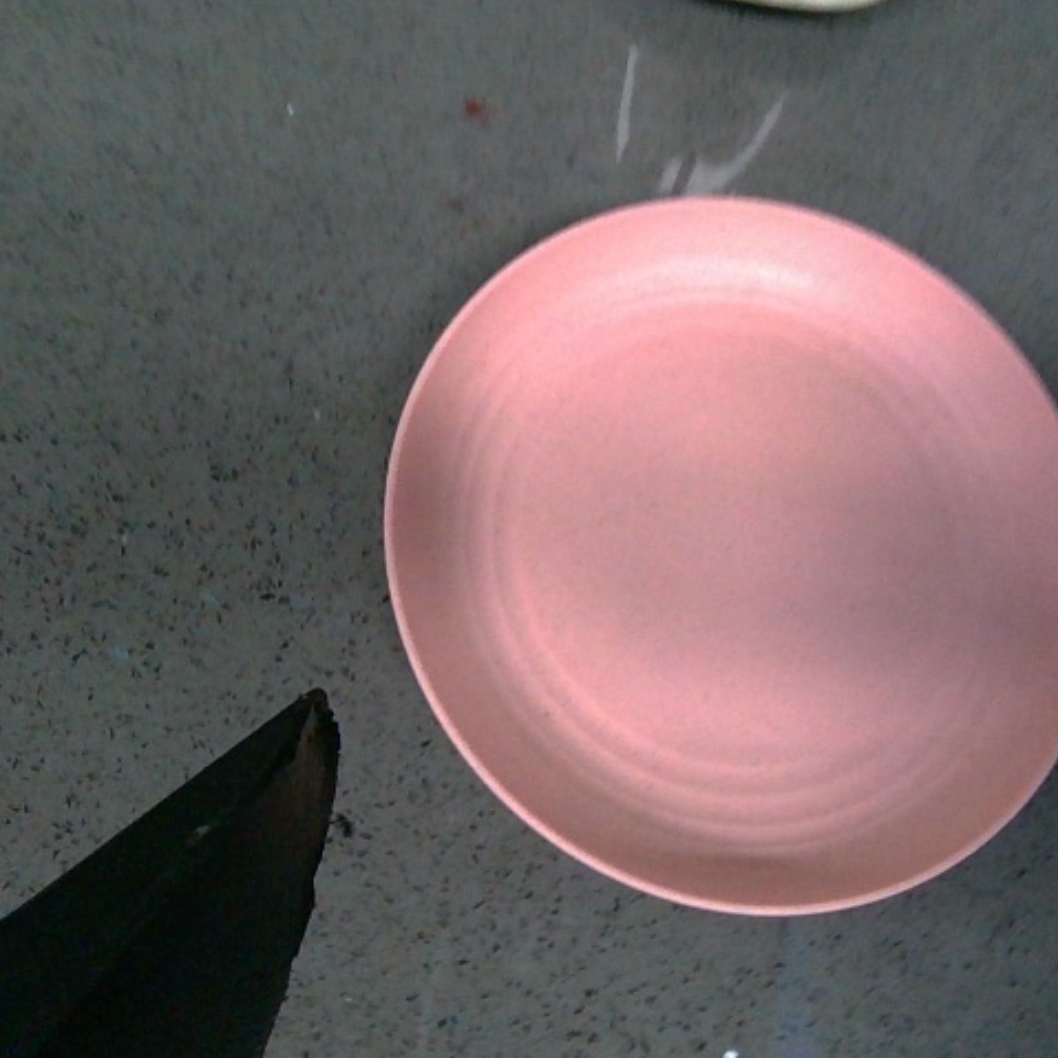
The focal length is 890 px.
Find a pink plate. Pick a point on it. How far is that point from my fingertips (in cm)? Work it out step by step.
Where the fingertips would meet: pixel (695, 726), depth ≈ 10.2 cm
Pink plate: pixel (743, 540), depth ≈ 28.8 cm
Ahead = object depth - fingertip depth = 28.8 - 10.2 = 18.6 cm
Right of the fingertips ≈ 3.2 cm
Down from the fingertips ≈ -2.2 cm
Distance = sqrt(ahead^2 + right^2 + down^2) = sqrt(18.6^2 + 3.2^2 + (-2.2)^2) = 19.0 cm
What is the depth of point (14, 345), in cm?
27.1
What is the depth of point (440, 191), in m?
0.313
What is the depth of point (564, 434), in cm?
29.1
